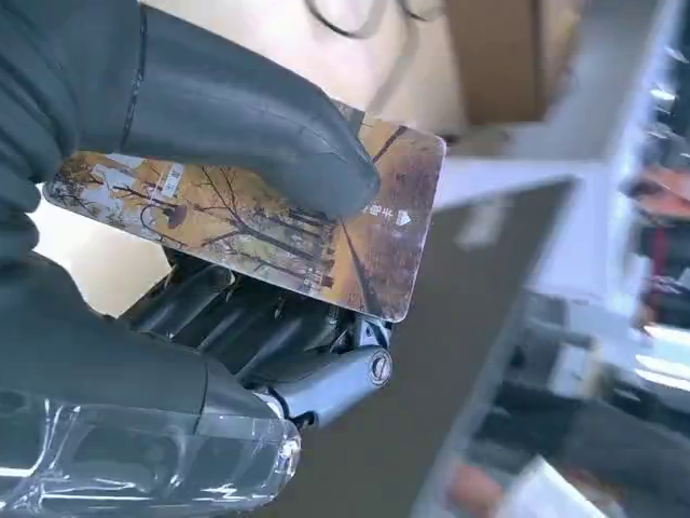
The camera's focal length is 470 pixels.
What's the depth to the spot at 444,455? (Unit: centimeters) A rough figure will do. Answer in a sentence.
The z-distance from the camera to the spot at 444,455 is 23 centimeters.
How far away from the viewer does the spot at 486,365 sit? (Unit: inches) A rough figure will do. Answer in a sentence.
The depth of the spot at 486,365 is 10 inches.
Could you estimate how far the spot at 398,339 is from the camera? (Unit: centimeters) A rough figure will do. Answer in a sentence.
The spot at 398,339 appears at a camera distance of 32 centimeters.
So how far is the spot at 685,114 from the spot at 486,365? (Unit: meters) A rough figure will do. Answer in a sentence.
Going straight from the spot at 685,114 to the spot at 486,365 covers 0.63 meters.
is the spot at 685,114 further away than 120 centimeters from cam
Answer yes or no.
No
